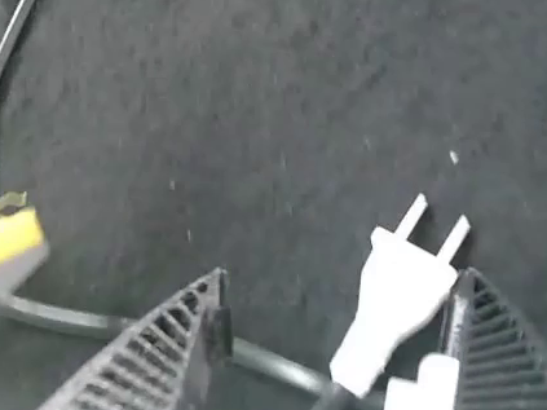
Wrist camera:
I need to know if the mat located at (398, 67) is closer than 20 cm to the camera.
yes
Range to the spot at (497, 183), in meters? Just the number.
0.156
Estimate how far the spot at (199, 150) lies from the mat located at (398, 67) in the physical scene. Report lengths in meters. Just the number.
0.065
